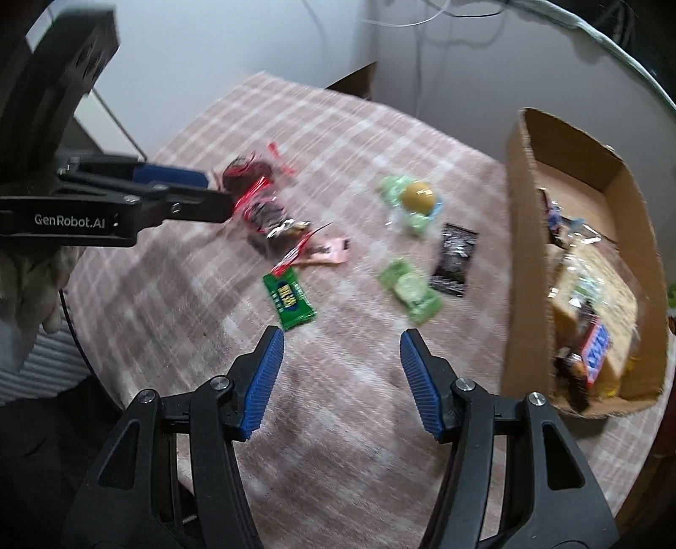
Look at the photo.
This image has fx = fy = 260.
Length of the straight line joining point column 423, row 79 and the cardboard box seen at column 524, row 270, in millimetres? 622 mm
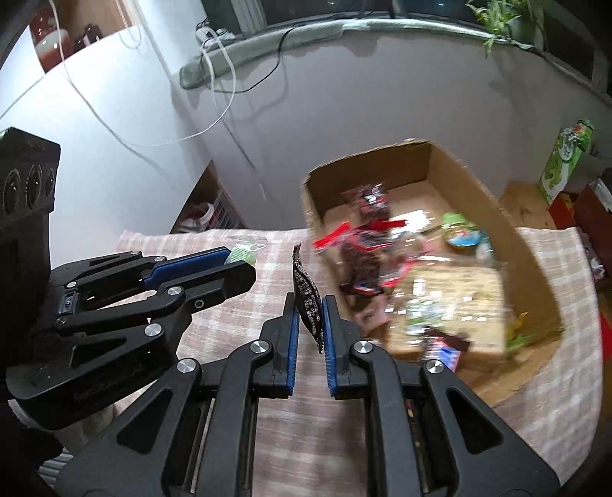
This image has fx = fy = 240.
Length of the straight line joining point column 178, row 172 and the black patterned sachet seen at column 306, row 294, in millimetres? 595 mm
